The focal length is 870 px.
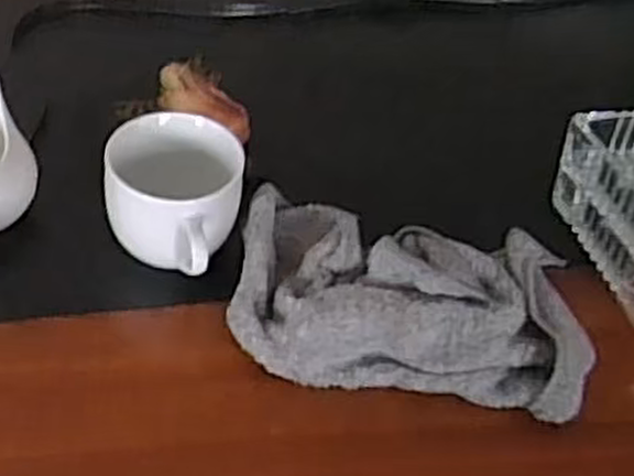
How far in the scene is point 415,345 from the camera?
0.449 metres

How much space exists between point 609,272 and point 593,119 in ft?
0.305

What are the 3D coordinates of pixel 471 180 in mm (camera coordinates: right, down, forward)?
(97, -40, 598)

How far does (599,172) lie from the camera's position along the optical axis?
1.680ft

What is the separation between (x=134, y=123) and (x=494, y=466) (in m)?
0.252

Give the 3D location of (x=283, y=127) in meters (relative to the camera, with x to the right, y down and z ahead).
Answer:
(-0.027, -0.080, 0.625)

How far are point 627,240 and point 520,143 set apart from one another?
145 mm

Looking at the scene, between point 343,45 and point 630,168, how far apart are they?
24.2 centimetres

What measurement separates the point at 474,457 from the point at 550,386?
50 mm

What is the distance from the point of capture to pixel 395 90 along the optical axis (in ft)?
2.148

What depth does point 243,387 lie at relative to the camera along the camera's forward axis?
1.473ft

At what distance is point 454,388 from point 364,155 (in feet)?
0.697

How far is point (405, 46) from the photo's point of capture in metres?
0.696

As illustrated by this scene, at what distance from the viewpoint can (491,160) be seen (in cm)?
61.0

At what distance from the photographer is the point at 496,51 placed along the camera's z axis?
716mm

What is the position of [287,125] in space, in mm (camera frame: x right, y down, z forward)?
(-24, -82, 626)

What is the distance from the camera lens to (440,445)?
0.441 meters

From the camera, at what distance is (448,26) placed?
733 mm
